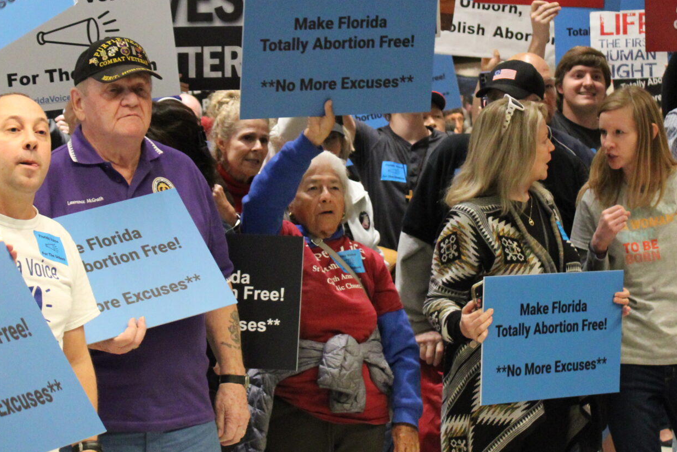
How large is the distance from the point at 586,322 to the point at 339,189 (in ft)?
2.89

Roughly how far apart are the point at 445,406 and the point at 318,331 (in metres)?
0.52

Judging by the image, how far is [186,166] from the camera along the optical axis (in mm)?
3500

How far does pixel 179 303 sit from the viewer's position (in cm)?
318

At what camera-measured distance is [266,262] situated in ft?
12.5

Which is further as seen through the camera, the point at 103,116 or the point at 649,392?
the point at 649,392

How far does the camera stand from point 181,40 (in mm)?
4493

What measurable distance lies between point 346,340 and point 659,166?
1.24 metres

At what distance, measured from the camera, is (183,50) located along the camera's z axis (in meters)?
4.48

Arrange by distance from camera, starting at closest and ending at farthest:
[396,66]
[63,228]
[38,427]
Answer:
1. [38,427]
2. [63,228]
3. [396,66]

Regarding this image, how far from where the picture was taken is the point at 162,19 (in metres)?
4.09

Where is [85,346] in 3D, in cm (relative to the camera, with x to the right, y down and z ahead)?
(-57, 27, 289)

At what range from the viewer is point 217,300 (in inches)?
127

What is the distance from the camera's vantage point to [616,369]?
4.16 metres

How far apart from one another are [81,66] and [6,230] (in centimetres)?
65

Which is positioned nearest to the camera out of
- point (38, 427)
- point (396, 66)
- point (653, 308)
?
point (38, 427)

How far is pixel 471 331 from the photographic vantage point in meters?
3.97

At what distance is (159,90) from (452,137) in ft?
4.03

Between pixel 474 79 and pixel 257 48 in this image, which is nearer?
pixel 257 48

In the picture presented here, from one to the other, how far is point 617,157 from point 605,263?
356mm

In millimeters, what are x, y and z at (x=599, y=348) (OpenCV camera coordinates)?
(825, 385, 4116)

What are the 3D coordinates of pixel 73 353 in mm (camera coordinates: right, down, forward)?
(-581, 278, 2817)

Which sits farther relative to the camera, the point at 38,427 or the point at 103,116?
the point at 103,116
